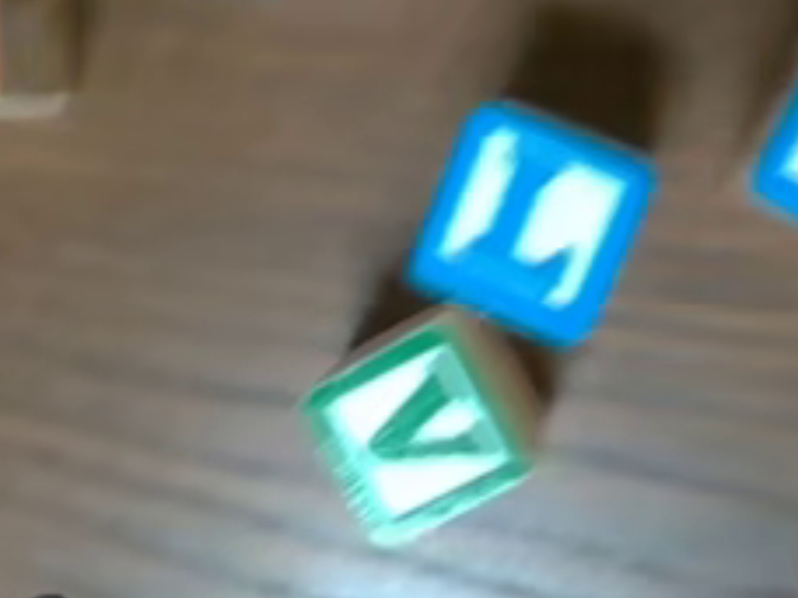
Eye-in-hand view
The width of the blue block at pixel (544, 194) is 3.0 centimetres.
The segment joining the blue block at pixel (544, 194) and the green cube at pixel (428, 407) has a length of 3.9 centimetres.
